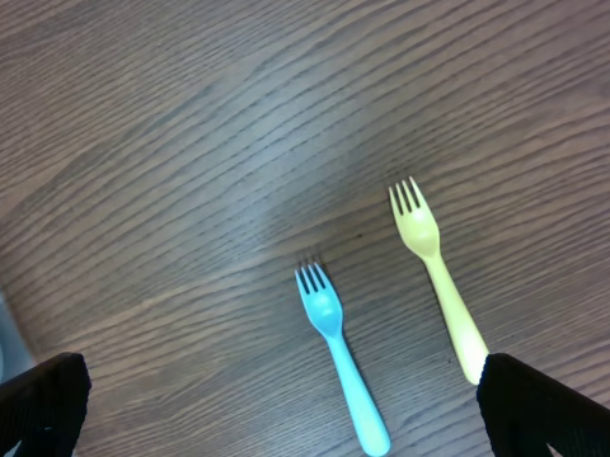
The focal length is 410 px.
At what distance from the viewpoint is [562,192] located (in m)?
0.29

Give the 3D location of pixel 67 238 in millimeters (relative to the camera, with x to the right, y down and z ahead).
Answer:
(-180, 7, 301)

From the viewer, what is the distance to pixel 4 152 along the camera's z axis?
292 mm

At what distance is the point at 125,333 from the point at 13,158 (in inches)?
6.18

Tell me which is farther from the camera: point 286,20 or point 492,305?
point 492,305

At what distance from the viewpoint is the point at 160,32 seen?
0.28 meters

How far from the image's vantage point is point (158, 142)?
0.953 feet

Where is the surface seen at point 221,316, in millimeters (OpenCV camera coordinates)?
(-63, 67, 308)

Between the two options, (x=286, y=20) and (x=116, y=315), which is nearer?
(x=286, y=20)

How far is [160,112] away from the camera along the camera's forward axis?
287 millimetres

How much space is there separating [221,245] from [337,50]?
0.521 feet

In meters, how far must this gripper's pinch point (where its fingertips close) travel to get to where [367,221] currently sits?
0.21

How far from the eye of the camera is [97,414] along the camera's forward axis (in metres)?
0.32

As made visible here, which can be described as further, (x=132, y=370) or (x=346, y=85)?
(x=132, y=370)

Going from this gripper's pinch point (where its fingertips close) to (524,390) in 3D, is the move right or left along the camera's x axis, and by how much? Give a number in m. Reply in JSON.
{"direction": "right", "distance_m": 0.048}

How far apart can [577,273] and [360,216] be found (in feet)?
0.52

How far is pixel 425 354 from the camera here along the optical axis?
12.20 inches

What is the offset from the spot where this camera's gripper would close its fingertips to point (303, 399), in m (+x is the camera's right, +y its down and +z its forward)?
(0.005, 0.096, 0.221)

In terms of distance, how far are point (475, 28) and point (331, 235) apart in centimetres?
16.8

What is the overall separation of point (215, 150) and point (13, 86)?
15.7 cm

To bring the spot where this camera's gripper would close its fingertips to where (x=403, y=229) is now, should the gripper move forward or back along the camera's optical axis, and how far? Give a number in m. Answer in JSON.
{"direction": "forward", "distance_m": 0.196}

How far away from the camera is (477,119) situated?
0.941 ft

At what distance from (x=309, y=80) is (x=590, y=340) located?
273mm

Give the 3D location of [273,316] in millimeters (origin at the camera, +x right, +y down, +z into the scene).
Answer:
(-24, 66, 307)

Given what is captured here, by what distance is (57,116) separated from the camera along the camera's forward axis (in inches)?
11.35
